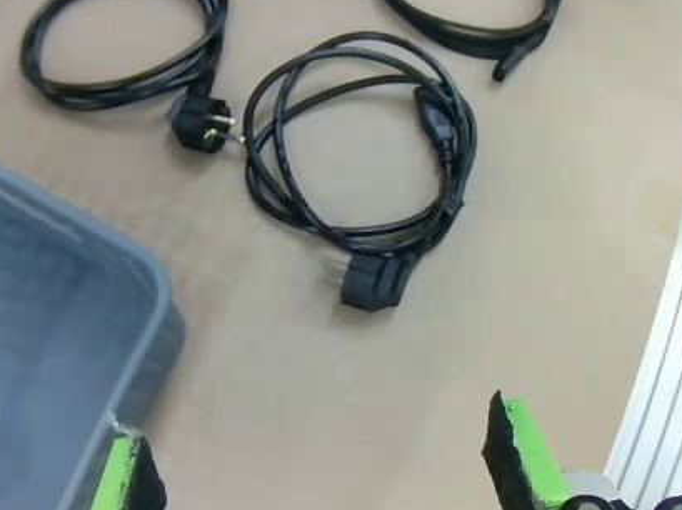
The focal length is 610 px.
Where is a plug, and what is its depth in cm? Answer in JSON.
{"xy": [200, 119], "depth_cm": 37.6}
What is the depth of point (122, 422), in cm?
28.0
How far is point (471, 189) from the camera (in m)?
0.41
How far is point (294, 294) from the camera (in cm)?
39.1
